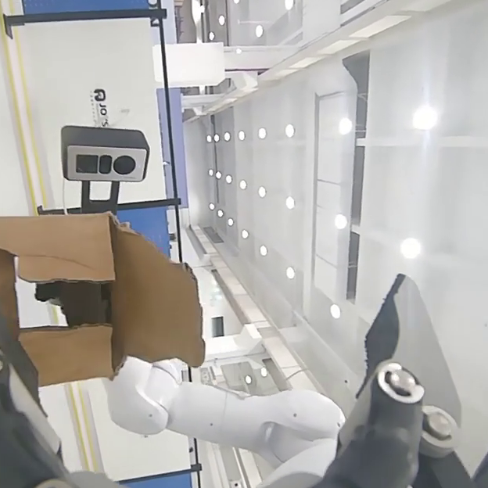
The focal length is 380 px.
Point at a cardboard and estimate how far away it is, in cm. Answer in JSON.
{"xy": [127, 300], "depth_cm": 16.5}
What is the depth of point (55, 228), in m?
0.17
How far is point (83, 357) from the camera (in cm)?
17.5
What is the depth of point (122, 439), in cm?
374.4
